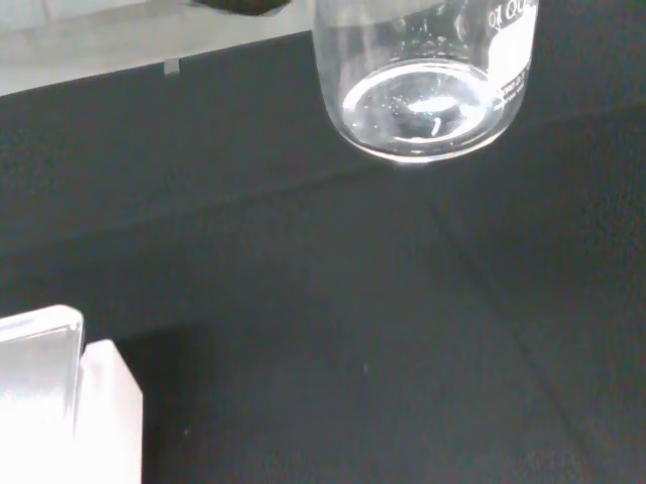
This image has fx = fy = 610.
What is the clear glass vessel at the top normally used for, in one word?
Holding
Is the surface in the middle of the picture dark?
Yes, it's dark.
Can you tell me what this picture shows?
A clear glass container with white markings stands on a dark surface, with part of a white boxy object at the lower left.
camera distance: the spot at <329, 397> less than the spot at <64, 250>?
yep
